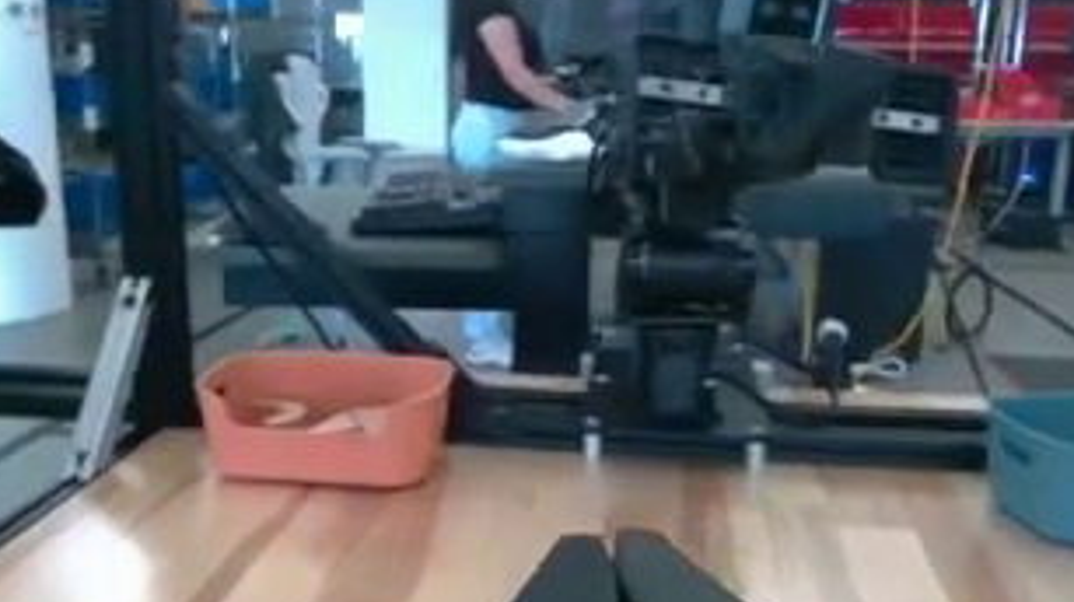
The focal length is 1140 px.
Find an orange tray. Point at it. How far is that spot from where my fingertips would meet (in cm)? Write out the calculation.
Where the fingertips would meet: at (604, 587), depth ≈ 10.9 cm
Orange tray: at (323, 418), depth ≈ 76.6 cm
Ahead = object depth - fingertip depth = 76.6 - 10.9 = 65.7 cm
Right of the fingertips ≈ -12.5 cm
Down from the fingertips ≈ -0.1 cm
Distance = √(ahead² + right² + down²) = √(65.7² + (-12.5)² + (-0.1)²) = 66.9 cm
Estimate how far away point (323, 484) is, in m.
0.709
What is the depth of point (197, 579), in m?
0.576
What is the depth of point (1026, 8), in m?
4.426
